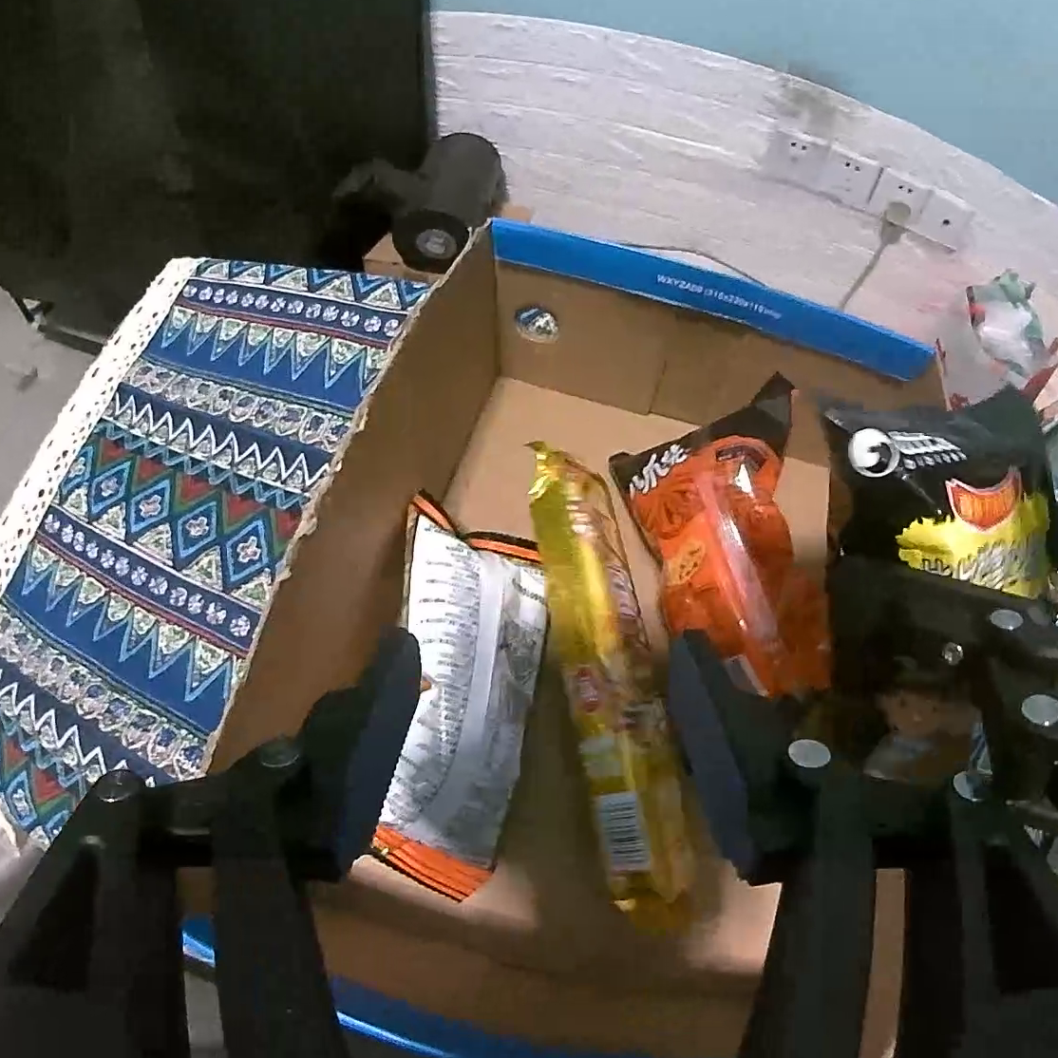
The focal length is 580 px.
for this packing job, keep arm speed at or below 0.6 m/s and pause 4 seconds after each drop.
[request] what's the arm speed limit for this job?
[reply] 0.6 m/s
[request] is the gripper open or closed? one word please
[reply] open
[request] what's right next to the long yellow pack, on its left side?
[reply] a silvery-white packet with orange ends is just left of it.
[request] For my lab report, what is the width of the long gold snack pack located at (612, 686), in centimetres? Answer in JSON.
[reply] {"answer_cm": 3.9}
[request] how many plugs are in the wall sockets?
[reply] there's one plug in the wall sockets.
